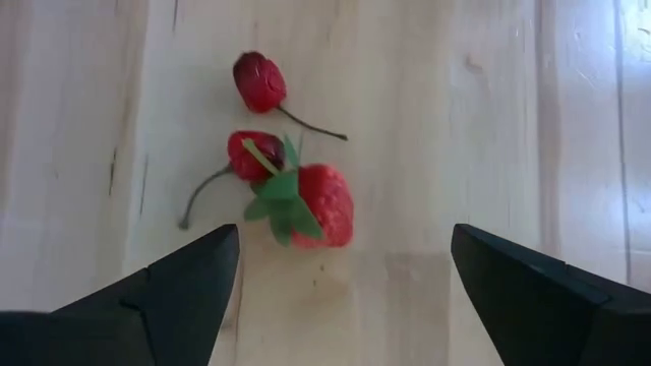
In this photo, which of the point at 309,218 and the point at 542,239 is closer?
the point at 309,218

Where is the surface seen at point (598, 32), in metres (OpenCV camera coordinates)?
(0.136, -0.074, 0.162)

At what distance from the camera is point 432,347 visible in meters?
0.14

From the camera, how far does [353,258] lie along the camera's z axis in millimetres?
138

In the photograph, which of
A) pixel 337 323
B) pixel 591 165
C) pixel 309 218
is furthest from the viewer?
pixel 591 165

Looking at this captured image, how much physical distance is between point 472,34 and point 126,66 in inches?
6.00

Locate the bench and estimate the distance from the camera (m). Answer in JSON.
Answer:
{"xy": [427, 122], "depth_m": 0.147}

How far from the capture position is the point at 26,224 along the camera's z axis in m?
0.12

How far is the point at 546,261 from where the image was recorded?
77 millimetres

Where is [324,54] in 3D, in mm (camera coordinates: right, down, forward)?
(1, -55, 144)

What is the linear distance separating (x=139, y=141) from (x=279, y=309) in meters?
0.09

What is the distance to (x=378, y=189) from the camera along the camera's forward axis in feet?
0.47

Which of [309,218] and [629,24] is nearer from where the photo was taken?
[309,218]

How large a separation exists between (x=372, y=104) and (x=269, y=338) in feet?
0.35

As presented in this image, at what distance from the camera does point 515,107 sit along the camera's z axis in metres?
0.15

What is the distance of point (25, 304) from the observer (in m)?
0.12

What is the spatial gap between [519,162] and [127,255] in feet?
0.56

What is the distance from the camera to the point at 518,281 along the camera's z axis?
7.8 centimetres
